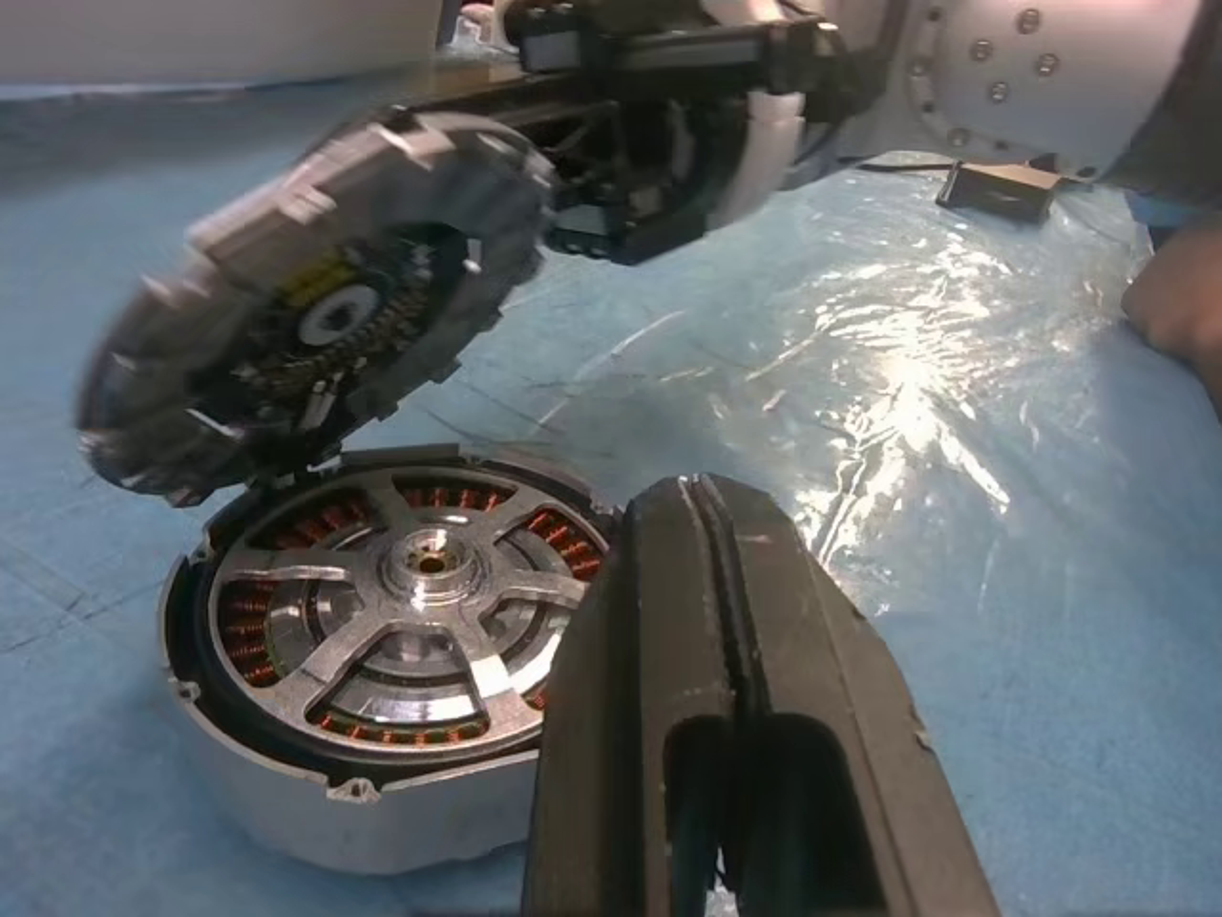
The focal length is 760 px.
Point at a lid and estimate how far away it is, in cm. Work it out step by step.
Location: (316, 316)
Edges: (89, 457), (539, 154)
Size in the image = √((539 − 89)² + (457 − 154)²) = 543 px
Actual size ≈ 8.9 cm
Depth = focal length × actual size ÷ size in the image = 760 × 8.9 ÷ 543 = 12.5 cm
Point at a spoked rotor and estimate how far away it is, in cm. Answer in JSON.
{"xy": [430, 575], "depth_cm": 14.4}
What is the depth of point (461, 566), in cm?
14.8
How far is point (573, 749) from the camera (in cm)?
6.0
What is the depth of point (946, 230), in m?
0.549
